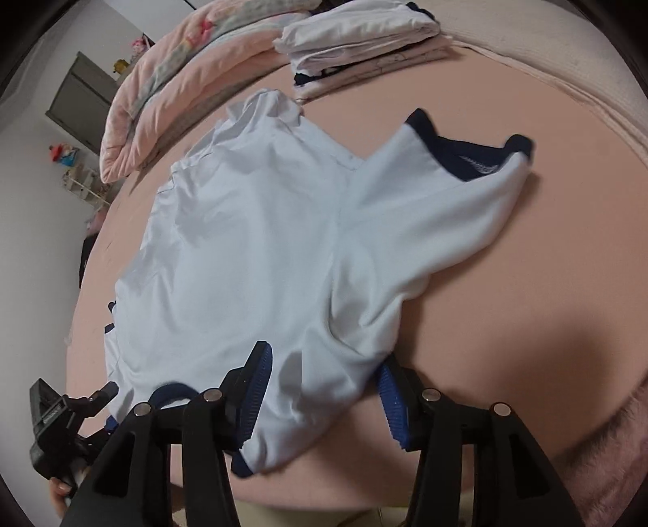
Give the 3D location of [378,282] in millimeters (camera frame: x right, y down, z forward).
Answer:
(27, 1, 119)

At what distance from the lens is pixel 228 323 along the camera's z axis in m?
0.18

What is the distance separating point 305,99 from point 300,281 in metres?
0.30

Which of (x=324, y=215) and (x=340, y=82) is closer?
(x=324, y=215)

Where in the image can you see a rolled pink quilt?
(182,81)

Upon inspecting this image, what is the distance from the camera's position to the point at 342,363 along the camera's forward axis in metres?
0.11

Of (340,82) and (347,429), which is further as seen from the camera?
(340,82)

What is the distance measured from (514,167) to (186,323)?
270 mm

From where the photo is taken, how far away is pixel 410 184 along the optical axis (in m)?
0.13

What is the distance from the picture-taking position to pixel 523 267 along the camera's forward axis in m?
0.10

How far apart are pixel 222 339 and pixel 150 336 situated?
119 millimetres

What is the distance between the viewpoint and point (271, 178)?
218 millimetres

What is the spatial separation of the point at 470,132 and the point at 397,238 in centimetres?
13.3

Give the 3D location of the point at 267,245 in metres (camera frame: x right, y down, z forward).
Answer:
(-0.042, -0.026, 0.184)

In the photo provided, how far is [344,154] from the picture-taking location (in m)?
0.20

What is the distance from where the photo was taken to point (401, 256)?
0.12 meters

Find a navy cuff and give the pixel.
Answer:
[465, 158]

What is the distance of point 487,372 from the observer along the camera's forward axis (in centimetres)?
9.6

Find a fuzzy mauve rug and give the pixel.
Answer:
(608, 446)

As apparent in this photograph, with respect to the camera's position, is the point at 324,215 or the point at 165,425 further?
the point at 324,215
